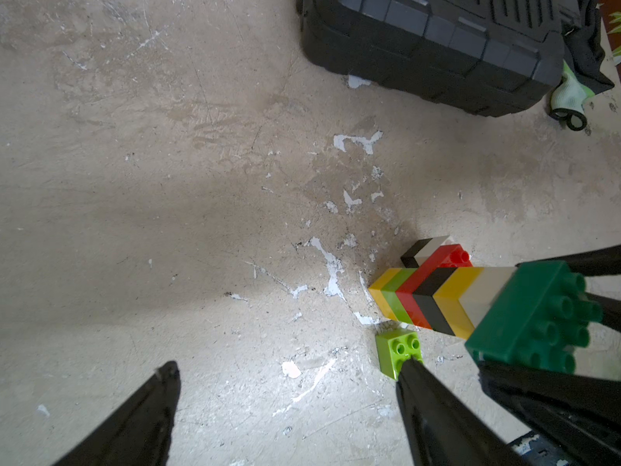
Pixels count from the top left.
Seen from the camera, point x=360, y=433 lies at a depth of 23.2 centimeters.
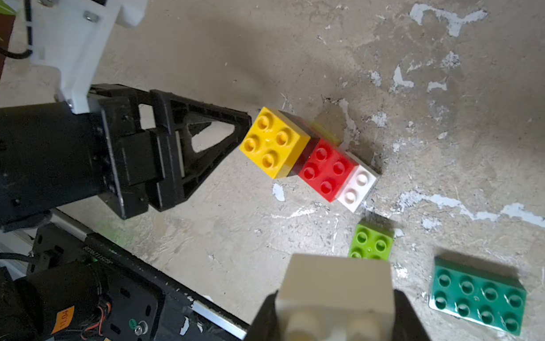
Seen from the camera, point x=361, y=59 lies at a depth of 25.4 centimeters.
